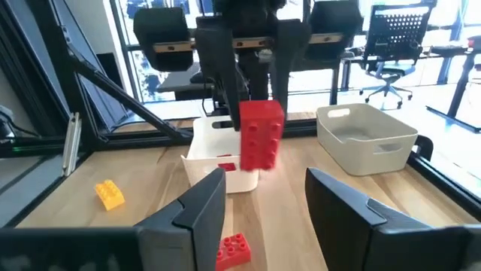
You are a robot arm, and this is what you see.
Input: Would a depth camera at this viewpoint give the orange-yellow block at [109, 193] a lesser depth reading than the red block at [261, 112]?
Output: no
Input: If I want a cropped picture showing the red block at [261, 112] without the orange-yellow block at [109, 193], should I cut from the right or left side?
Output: left
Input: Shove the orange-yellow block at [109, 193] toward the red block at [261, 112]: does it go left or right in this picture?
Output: right
